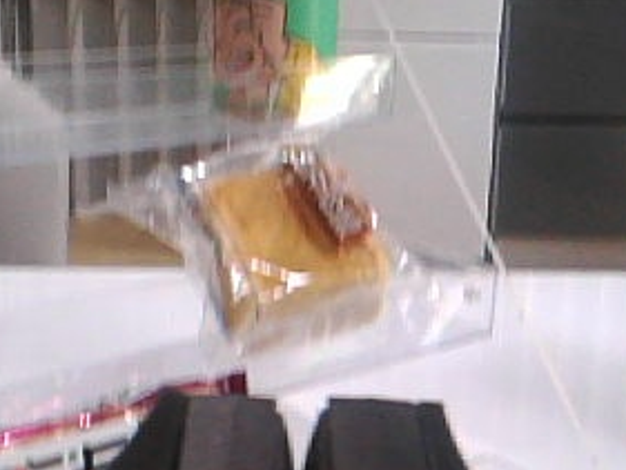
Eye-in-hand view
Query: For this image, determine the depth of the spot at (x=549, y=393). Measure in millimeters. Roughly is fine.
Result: Roughly 714mm.
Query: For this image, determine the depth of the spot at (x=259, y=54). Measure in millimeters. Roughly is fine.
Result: Roughly 520mm.
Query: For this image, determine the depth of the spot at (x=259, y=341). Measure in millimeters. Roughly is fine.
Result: Roughly 449mm.
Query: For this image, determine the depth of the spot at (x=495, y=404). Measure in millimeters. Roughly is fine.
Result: Roughly 692mm.
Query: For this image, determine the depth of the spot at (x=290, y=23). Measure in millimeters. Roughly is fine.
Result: Roughly 519mm.
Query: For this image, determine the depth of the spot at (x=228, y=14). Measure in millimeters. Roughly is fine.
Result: Roughly 522mm.
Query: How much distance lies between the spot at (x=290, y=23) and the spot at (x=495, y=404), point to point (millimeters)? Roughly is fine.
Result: It comes to 298mm.
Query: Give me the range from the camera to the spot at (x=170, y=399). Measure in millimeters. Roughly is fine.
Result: Roughly 113mm from the viewpoint.
